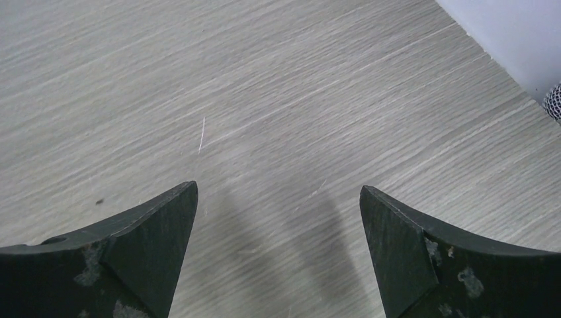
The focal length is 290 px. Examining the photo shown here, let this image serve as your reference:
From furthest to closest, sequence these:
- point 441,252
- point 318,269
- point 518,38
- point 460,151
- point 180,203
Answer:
point 518,38, point 460,151, point 318,269, point 180,203, point 441,252

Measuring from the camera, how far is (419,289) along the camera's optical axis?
8.7 cm

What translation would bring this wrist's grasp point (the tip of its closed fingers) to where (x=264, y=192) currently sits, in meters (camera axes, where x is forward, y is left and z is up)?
(0.053, 0.009, -0.006)

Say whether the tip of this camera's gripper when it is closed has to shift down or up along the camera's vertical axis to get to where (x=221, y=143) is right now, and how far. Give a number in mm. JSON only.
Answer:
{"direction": "up", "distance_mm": 29}

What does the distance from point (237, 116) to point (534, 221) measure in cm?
21.7

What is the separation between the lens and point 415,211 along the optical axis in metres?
0.107

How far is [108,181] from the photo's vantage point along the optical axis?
21.1cm

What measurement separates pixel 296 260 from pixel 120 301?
0.392 feet

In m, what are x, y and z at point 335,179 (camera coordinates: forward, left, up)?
(0.203, -0.038, -0.014)

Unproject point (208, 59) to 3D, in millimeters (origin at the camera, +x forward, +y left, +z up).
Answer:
(248, 64, 87)

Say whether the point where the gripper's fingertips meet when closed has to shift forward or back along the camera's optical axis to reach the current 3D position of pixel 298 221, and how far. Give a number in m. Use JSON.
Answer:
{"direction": "forward", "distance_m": 0.044}

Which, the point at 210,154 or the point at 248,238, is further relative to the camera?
the point at 210,154

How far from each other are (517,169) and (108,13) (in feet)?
1.224

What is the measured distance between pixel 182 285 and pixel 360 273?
0.375 feet

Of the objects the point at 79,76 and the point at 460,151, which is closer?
the point at 460,151

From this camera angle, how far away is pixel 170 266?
11.9cm

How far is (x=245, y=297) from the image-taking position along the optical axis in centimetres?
17.8

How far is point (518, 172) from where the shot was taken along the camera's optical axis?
197 mm

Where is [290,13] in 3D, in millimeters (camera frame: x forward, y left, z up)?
(262, -8, 134)

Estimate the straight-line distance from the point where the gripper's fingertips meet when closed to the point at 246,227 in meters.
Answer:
0.057

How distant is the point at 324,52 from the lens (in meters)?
0.243

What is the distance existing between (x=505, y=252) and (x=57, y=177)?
0.268 m

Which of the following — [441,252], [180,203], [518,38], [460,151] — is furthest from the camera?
[518,38]

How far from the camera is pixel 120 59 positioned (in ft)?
0.830

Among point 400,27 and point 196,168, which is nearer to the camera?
point 196,168

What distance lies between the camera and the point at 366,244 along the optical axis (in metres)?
0.186

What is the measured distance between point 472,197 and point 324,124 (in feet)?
0.373
